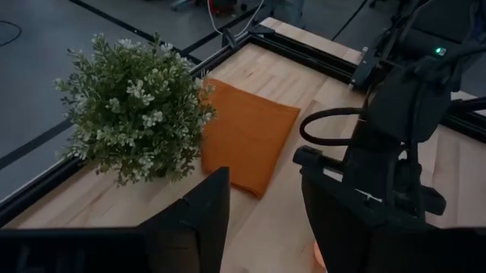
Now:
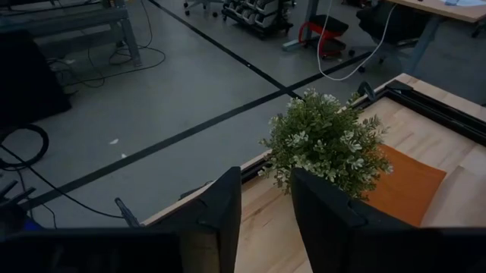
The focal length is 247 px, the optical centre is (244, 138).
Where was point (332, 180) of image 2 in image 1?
[132, 143]
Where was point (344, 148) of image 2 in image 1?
[137, 102]
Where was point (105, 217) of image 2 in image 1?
out of view
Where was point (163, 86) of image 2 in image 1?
[27, 69]
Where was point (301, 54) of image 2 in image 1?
[193, 13]
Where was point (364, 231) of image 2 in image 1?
on the gripper
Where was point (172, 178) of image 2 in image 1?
hidden
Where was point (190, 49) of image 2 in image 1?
[56, 18]
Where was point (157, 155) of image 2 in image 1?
[35, 155]
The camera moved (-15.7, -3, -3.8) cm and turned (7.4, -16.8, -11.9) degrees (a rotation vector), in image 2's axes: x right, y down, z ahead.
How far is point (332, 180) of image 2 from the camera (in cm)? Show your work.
Same point in image 1: (132, 143)
Lens distortion: small
Without the rotation = (132, 143) rotated by (-7.4, 16.8, 11.9) degrees = (208, 159)
Parallax in x = 208 - 332 = -124 px
Pixels from centre = 208 - 244 = -36 px
Depth = (focal length * move right - pixels from centre * move ahead) / parallax = (247 * (-15.7) - (-36) * (-3.8)) / (-124) = (-3877.9 - 136.8) / (-124) = -4014.7 / (-124) = 32.4 cm
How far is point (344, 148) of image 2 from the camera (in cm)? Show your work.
Same point in image 1: (137, 102)
Lens distortion: small
Without the rotation = (137, 102) rotated by (-7.4, 16.8, 11.9) degrees = (221, 123)
Parallax in x = 221 - 344 = -123 px
Pixels from centre = 221 - 244 = -23 px
Depth = (focal length * move right - pixels from centre * move ahead) / parallax = (247 * (-15.7) - (-23) * (-3.8)) / (-123) = (-3877.9 - 87.4) / (-123) = -3965.3 / (-123) = 32.2 cm
